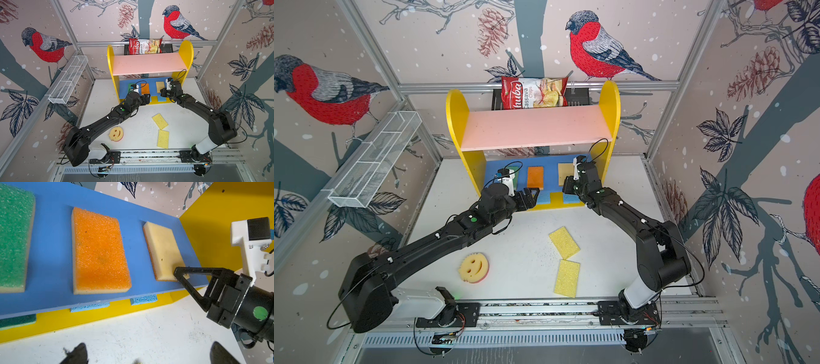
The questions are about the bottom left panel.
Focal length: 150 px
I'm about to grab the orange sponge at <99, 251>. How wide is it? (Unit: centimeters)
Something like 6.8 cm.
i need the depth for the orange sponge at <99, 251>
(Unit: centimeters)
Roughly 19.3 cm from the viewpoint.
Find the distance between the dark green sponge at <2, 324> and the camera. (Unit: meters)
The camera is 0.205 m from the dark green sponge at <2, 324>.
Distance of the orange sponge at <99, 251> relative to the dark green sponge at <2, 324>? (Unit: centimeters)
Roughly 17.0 cm in a straight line.
